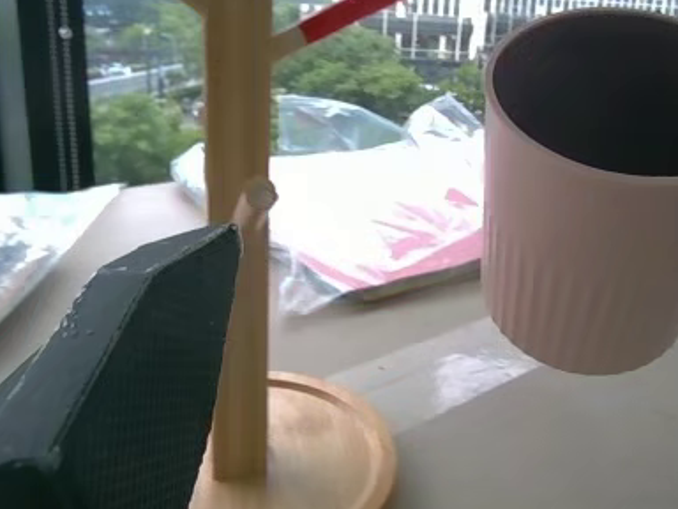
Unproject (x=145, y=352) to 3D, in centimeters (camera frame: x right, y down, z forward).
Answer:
(-1.9, 1.0, 7.2)

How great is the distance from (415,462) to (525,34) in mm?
196

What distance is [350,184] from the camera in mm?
604

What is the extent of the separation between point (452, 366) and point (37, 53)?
0.598 meters

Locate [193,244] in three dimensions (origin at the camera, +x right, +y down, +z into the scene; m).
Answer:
(-0.017, -0.001, 0.087)

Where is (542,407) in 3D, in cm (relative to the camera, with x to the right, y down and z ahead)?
(10.4, 7.8, 35.0)

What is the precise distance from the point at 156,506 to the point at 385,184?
55.3 centimetres

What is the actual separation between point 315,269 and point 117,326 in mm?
413

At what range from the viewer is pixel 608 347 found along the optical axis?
21.6 cm

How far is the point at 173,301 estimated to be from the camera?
0.259ft

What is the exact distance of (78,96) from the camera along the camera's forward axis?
78.3 cm

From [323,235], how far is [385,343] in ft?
0.435

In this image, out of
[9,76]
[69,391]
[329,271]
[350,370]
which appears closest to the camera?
[69,391]

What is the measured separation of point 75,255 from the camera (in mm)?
502

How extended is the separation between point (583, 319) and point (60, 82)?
0.705 m

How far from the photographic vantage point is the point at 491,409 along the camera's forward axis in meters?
0.349

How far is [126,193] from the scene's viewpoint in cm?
62.6

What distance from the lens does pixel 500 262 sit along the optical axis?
0.221 metres

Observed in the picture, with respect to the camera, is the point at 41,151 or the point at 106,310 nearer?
the point at 106,310

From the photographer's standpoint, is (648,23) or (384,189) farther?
(384,189)

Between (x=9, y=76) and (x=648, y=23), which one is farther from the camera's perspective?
(x=9, y=76)

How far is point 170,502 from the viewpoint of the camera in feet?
0.252

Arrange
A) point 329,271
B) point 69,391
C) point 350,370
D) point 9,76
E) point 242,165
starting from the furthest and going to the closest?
point 9,76, point 329,271, point 350,370, point 242,165, point 69,391
